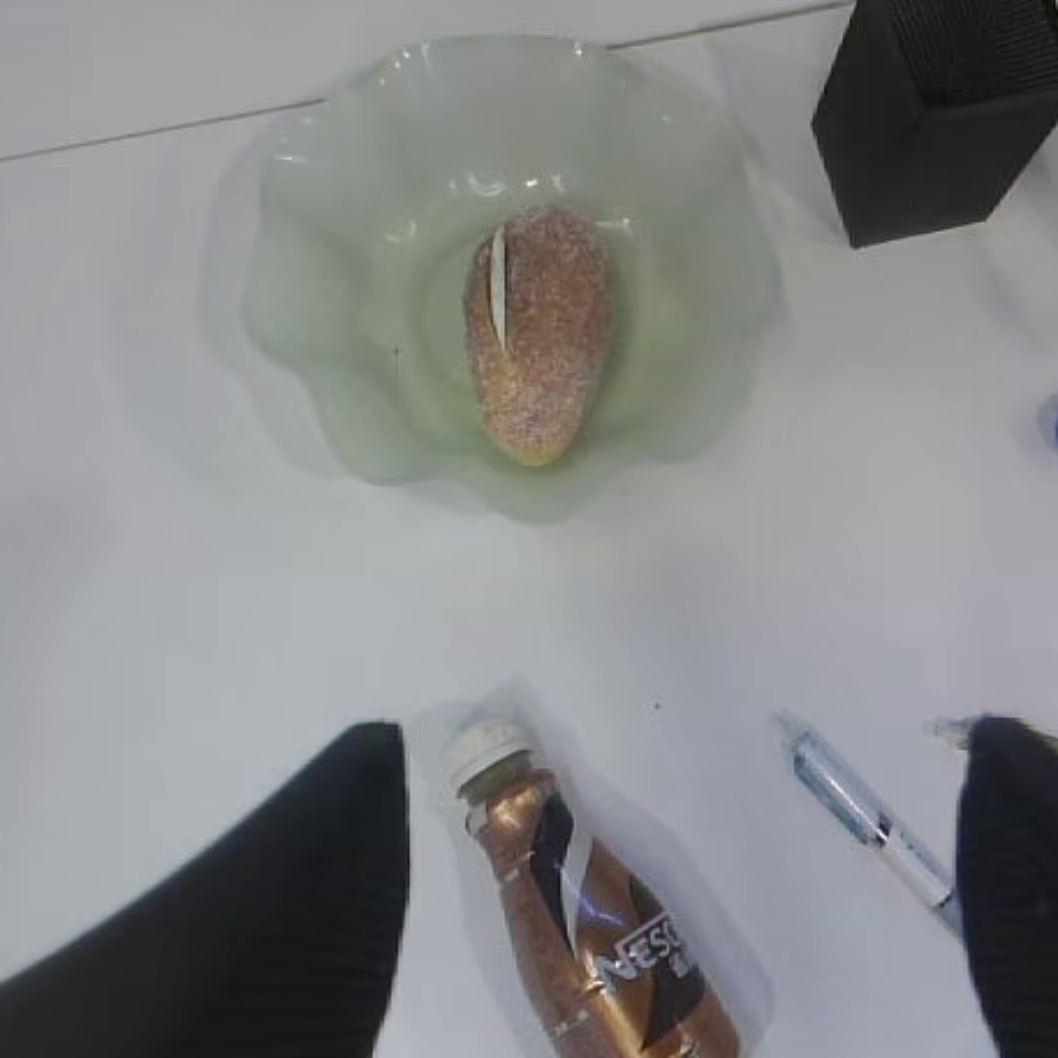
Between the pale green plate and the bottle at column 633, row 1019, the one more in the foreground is the bottle.
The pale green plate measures 21.0 cm across.
